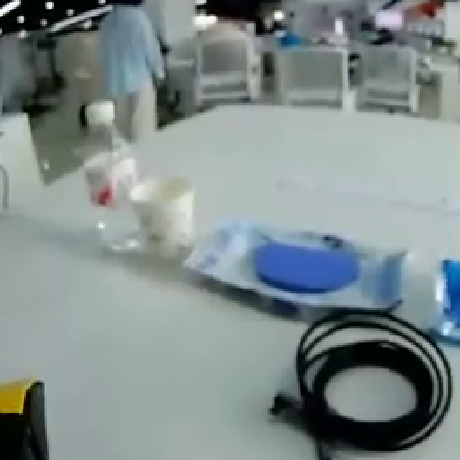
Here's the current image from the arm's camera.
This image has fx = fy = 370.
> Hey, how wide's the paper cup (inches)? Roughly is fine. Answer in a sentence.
My estimate is 2 in.
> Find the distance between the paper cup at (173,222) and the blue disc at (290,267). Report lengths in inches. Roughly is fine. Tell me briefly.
Roughly 5 in.
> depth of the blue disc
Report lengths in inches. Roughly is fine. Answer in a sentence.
That's 14 in.
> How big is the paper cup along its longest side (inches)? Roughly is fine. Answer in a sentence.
I'd guess 3 in.
